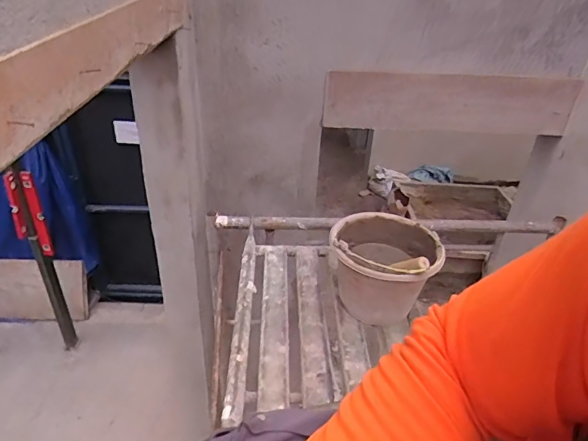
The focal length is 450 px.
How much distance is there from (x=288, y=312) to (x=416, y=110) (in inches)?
34.44

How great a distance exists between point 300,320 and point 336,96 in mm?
848

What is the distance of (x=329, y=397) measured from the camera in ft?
3.04

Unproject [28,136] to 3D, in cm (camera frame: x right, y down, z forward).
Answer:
(-33.1, -10.5, 56.1)

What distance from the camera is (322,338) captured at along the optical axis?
3.485 feet

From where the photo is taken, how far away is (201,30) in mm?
1519

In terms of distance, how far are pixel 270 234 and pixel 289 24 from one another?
713 millimetres

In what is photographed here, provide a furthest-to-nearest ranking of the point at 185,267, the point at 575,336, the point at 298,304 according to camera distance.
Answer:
the point at 185,267, the point at 298,304, the point at 575,336

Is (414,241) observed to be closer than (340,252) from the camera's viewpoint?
No

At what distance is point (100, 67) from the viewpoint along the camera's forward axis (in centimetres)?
78.2

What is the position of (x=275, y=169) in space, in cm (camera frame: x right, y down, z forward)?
(-7.1, -20.1, 176.0)

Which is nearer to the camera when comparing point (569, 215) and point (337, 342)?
point (337, 342)

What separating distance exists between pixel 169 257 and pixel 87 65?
102.6 cm

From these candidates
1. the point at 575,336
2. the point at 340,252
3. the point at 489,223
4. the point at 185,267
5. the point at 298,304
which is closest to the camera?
the point at 575,336

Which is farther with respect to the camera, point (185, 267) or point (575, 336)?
point (185, 267)

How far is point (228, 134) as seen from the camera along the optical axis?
1.71m

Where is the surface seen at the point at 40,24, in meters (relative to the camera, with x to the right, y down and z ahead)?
(-0.341, -0.265, 0.606)

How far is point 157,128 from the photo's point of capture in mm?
1385

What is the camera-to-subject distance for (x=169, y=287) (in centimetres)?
176.3

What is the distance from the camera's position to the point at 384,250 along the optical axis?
1.19 metres

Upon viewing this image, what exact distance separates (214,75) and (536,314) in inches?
59.68

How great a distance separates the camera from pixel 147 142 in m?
1.42

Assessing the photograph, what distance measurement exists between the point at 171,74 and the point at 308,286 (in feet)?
2.38
